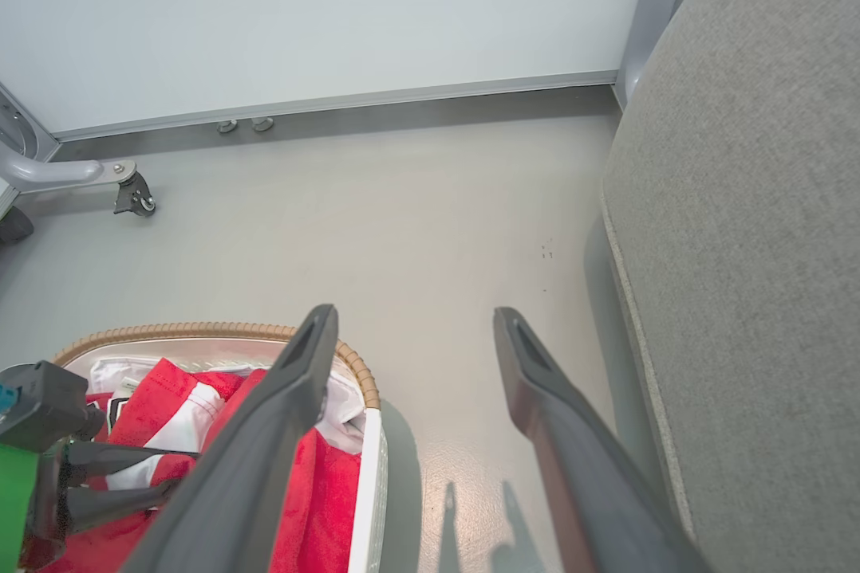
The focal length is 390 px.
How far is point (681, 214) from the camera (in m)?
0.224
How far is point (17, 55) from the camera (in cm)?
54.6
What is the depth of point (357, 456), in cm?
28.8
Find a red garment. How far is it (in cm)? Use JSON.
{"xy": [317, 520], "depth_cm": 24.1}
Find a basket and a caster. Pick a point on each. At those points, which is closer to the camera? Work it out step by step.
Basket: pixel (199, 344), depth: about 32.5 cm
Caster: pixel (136, 201), depth: about 58.4 cm
Comparison: 32.5 < 58.4
Closer: basket
